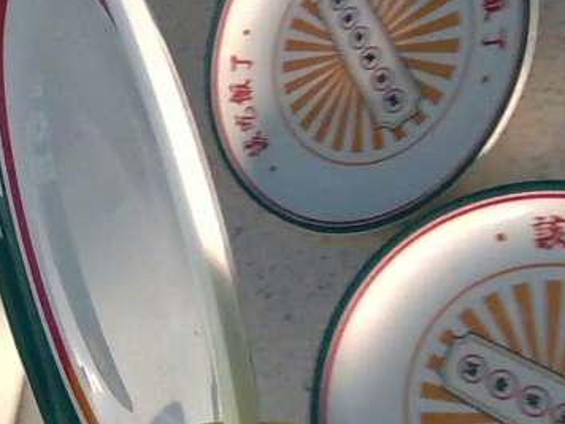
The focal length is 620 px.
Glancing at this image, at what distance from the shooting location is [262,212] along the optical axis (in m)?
0.342

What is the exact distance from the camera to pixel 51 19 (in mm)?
140

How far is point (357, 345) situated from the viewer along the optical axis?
27.2 centimetres

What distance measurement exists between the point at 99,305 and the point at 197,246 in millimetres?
110

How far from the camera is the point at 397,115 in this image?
11.67 inches

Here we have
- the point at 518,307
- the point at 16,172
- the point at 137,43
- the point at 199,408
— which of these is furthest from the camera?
the point at 518,307

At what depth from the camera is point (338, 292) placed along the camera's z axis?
301 mm

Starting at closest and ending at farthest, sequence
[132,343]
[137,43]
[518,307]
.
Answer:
[137,43] → [132,343] → [518,307]

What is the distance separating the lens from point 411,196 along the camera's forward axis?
0.281 metres

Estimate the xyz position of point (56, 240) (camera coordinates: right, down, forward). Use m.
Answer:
(-0.066, 0.008, 0.177)

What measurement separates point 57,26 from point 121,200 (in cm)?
4.2

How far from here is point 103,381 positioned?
0.173 meters

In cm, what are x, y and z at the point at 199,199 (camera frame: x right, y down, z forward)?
(-0.9, -0.1, 6.9)

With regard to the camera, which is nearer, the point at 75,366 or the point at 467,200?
the point at 75,366

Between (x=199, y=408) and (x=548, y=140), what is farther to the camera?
(x=548, y=140)

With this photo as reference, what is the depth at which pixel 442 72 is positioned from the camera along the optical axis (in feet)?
0.928

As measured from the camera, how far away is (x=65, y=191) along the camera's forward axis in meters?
0.167

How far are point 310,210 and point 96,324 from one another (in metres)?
0.159

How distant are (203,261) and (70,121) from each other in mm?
100

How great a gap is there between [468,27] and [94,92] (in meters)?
0.191

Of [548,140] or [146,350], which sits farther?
[548,140]

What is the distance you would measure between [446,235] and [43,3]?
0.183 m

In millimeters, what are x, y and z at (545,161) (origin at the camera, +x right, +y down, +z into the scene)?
(107, -21, 261)
